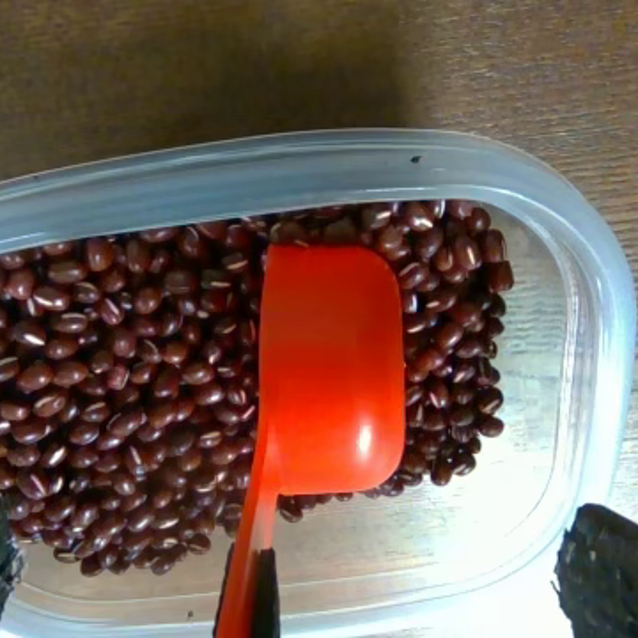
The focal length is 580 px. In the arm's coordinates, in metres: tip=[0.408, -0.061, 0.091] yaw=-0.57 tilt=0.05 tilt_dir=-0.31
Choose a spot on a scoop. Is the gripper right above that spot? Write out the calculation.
Scoop: pixel (332, 374)
Spot straight below the gripper: (288, 453)
Error right in the image ≈ 0.009 m
Error up in the image ≈ 0.014 m
Image right, in the arm's axes = (cos(yaw), sin(yaw)) = (cos(-0.57), sin(-0.57)) = (0.842, -0.540)
Image up, in the arm's axes = (-sin(yaw), cos(yaw)) = (0.540, 0.842)
Move = error right × image right + error up × image up = 0.009 × (0.842, -0.540) + 0.014 × (0.540, 0.842) = (0.015, 0.007) m
Target = tip + move = (0.408, -0.061) + (0.015, 0.007) = (0.423, -0.054) m
Length of the move = √(0.015² + 0.007²) = 0.017 m
Lined up (within 0.02 m)? 0.017 < 0.02, so yes
